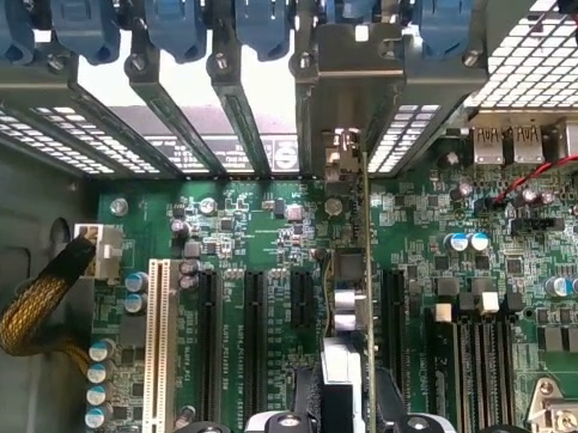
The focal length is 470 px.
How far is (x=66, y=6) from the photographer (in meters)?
0.102

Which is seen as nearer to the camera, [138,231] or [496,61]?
[496,61]

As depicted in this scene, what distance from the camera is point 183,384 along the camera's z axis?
212 mm

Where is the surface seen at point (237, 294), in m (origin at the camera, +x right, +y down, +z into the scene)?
(-0.023, 0.036, 0.217)

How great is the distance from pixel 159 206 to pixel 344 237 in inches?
3.46

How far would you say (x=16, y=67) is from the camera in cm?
11.6

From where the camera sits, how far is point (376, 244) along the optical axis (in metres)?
0.219

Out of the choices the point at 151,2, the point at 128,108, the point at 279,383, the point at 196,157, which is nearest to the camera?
the point at 151,2

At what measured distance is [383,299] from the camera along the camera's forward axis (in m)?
0.211

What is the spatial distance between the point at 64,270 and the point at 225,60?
0.094 meters

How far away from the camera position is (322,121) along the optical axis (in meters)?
0.143

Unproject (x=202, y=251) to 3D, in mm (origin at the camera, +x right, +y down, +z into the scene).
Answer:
(-40, 16, 221)

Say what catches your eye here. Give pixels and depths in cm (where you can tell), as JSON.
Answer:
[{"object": "green motherboard", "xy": [236, 225], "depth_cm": 22.2}, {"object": "gpu", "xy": [363, 274]}]

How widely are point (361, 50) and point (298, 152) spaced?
71 mm

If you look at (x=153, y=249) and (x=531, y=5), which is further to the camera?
(x=153, y=249)

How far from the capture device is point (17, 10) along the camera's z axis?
0.107 m

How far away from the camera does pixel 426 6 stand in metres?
0.100

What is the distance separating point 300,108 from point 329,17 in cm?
2.8
